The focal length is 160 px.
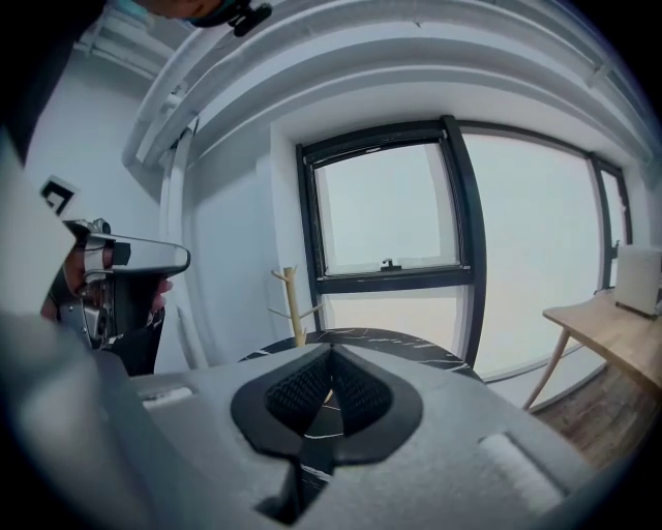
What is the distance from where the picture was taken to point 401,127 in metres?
0.691

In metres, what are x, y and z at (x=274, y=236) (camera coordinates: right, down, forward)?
(-0.257, -0.121, 0.655)

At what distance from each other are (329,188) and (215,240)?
2.569 ft

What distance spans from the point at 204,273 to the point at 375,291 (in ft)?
3.721

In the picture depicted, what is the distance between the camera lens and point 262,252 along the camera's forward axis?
2.253 feet

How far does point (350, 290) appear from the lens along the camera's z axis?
897mm

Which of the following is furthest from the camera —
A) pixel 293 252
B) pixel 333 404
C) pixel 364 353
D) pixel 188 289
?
pixel 188 289

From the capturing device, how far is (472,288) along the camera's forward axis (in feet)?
2.149

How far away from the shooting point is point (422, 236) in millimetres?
809

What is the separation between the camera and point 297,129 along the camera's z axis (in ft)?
2.355

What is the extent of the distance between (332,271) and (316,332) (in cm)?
40.8

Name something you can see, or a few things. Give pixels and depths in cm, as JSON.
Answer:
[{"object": "tree", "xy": [294, 305], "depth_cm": 35.6}]

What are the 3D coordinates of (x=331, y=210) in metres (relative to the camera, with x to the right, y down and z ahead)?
(-0.010, -0.337, 0.951)

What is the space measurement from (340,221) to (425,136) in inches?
27.99

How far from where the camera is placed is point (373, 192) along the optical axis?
85.6 cm

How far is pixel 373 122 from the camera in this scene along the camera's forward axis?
0.707m

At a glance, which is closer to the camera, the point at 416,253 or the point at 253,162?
the point at 253,162

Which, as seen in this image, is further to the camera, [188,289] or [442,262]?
[188,289]
